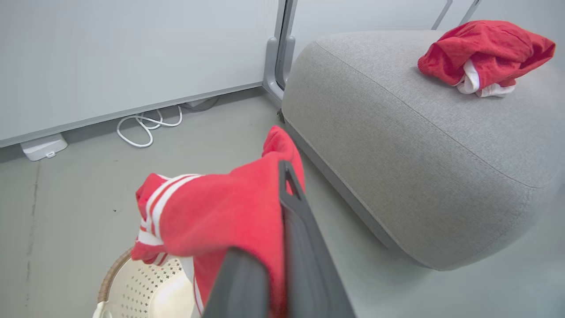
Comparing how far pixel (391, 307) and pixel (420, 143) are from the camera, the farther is pixel (391, 307).
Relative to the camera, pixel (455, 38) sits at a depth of 34.0 cm.
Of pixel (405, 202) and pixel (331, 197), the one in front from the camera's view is pixel (405, 202).
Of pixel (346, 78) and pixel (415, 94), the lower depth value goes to pixel (415, 94).
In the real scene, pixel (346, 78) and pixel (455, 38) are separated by 18.7 cm, point to point.
